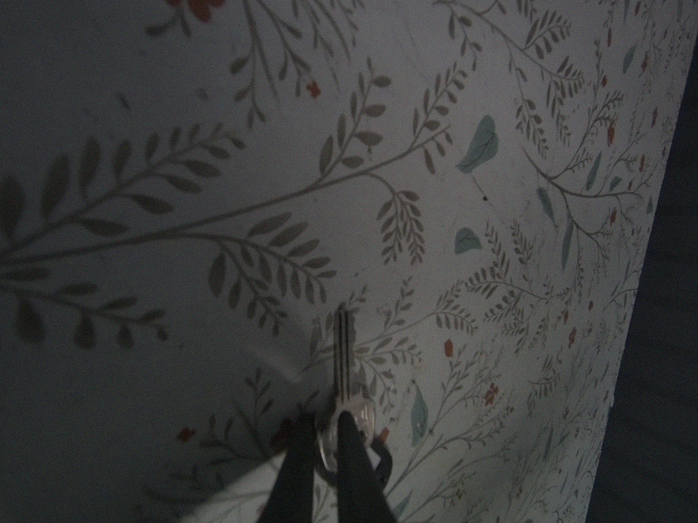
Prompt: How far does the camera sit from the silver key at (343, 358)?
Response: 103 millimetres.

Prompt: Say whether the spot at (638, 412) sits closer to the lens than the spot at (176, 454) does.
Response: No.

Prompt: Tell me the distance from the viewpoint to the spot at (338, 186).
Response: 90 millimetres.

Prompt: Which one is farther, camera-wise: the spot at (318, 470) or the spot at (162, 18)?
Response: The spot at (318, 470).

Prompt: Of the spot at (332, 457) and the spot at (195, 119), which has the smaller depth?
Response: The spot at (195, 119).

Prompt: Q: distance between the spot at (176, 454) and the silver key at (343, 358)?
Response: 54 millimetres.

